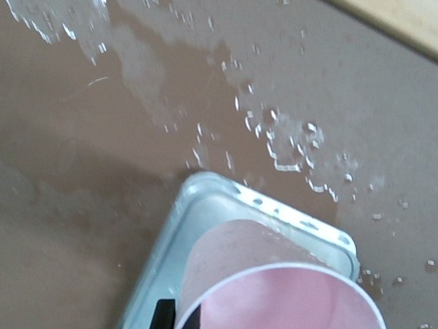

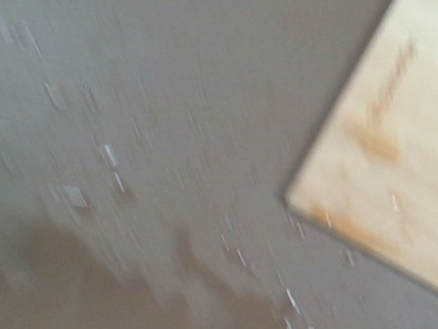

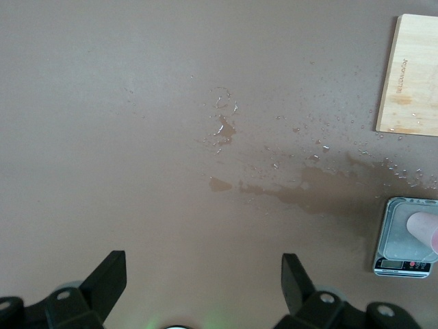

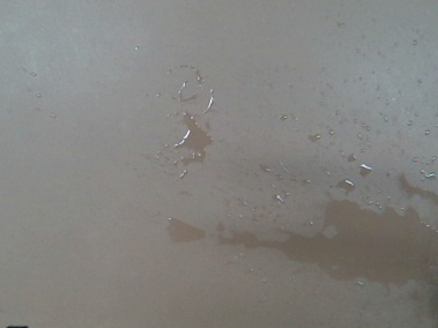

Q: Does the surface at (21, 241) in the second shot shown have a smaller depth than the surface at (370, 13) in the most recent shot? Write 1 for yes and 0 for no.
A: 1
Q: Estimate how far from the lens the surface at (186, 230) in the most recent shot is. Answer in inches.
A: 23.7 in
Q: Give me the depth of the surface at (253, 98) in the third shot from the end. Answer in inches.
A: 16.1 in
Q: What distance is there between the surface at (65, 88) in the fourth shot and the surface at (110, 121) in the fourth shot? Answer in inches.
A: 2.7 in
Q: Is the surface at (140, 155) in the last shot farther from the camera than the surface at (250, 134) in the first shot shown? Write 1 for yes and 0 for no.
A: 1
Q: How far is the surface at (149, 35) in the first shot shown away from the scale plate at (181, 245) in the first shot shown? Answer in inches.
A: 6.0 in
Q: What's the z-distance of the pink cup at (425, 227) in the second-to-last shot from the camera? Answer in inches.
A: 21.4 in
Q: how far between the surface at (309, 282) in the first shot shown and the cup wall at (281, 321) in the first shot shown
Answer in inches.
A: 1.0 in
